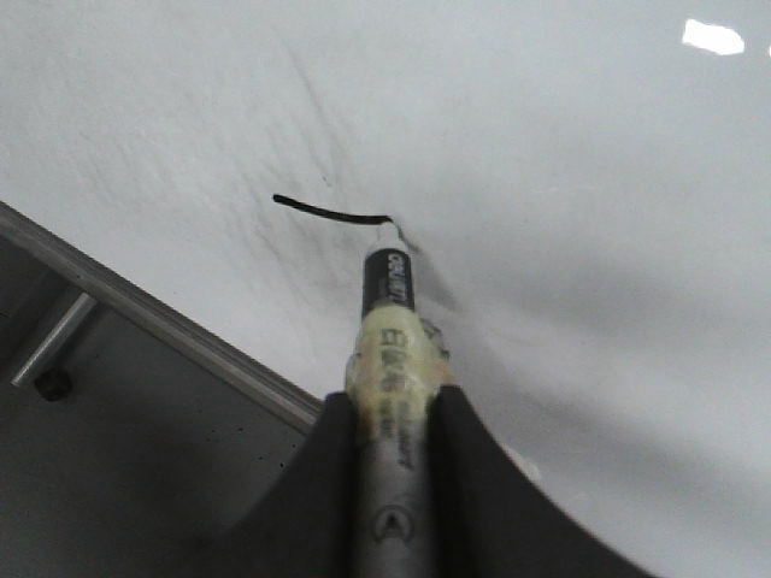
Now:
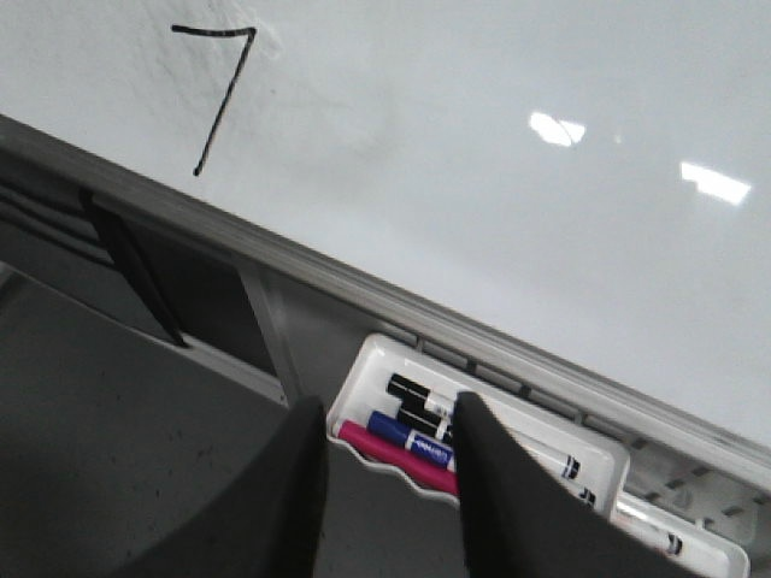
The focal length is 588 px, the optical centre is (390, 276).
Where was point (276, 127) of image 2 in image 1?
hidden
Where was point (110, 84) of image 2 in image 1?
[200, 248]
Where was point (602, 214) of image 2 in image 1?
out of view
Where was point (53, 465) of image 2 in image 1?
[190, 436]
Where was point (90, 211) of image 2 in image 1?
hidden
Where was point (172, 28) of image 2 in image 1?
[275, 198]
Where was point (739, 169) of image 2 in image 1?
out of view
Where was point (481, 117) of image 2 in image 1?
out of view
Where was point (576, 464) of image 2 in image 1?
out of view
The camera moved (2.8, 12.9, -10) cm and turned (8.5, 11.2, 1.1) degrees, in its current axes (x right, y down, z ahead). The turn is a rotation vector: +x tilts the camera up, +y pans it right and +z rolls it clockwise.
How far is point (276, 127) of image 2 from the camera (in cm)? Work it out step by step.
In image 1: hidden, so can't triangulate
Estimated depth ≈ 29.7 cm
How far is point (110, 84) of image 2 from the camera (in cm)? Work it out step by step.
In image 1: (200, 248)
Lens distortion: small
Corrected for the turn = (200, 248) rotated by (-8.5, -11.2, -1.1) degrees = (61, 342)
Disparity in y = 342 - 84 = 258 px
Pixels from centre = 342 - 276 = 66 px
Depth = (focal length × move down - pixels from centre × move ahead) / disparity = (588 × 12.9 - 66 × (-10)) / 258 = (7585.2 - (-660)) / 258 = 8245.2 / 258 = 32.0 cm
